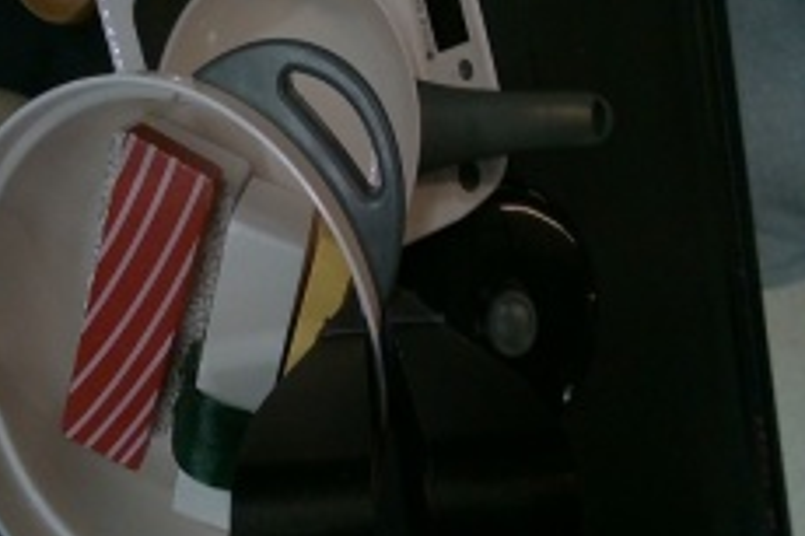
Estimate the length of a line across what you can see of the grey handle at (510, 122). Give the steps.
True span ≈ 8.9 cm
Edges: (421, 122), (610, 122)
Apparent span = 610 − 421 = 189 px
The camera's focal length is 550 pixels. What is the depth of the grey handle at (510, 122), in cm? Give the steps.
Distance from the camera = focal length × true span ÷ apparent span = 550 × 8.9 ÷ 189 = 25.9 cm
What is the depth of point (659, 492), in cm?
32.2
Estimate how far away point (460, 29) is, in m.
0.287
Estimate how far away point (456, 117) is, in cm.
25.1
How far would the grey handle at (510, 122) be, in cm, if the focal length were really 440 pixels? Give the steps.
Distance from the camera = focal length × true span ÷ apparent span = 440 × 8.9 ÷ 189 = 20.7 cm
